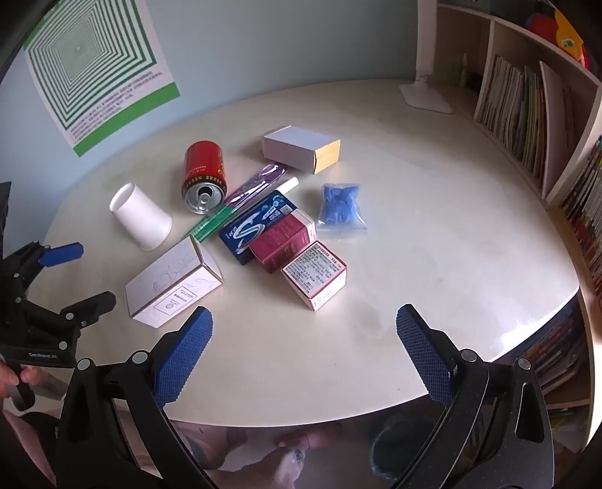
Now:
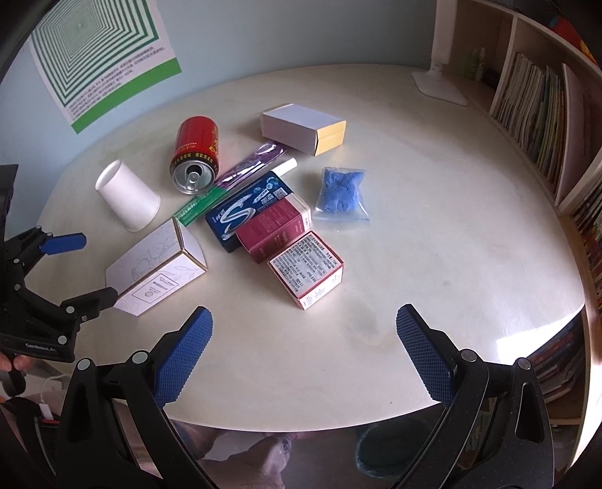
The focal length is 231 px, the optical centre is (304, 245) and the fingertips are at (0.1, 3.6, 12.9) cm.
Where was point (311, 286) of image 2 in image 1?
[320, 287]
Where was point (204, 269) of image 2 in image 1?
[221, 281]
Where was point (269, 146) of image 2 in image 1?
[272, 167]
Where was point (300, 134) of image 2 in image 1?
[299, 155]
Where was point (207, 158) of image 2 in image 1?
[216, 180]
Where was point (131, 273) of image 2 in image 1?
[152, 287]
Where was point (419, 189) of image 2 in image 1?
[410, 197]
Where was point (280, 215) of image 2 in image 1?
[288, 229]
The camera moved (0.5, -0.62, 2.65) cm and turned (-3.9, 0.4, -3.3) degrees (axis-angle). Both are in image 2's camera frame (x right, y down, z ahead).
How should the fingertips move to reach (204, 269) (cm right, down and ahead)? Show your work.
Match in image 1: (221, 281)
Lens distortion: too large to triangulate
Depth ≈ 21.7 cm
Right of the camera ≈ -10.0 cm
Down from the camera ≈ 2.4 cm
From the fingertips = (right, down, depth) - fingertips = (-10.0, 2.4, 21.7) - (0.1, 3.6, 12.9) = (-10.1, -1.2, 8.8) cm
Between the fingers? no
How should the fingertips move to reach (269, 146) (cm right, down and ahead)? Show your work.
Match in image 1: (272, 167)
Lens distortion: small
Corrected for the turn = (272, 167) rotated by (3.9, -0.4, 3.3) degrees = (275, 147)
Disparity in x = 275 - 269 = 6 px, too small to triangulate
Depth ≈ 28.2 cm
Right of the camera ≈ -4.5 cm
Down from the camera ≈ -12.9 cm
From the fingertips = (right, down, depth) - fingertips = (-4.5, -12.9, 28.2) - (0.1, 3.6, 12.9) = (-4.6, -16.5, 15.3) cm
Between the fingers? no
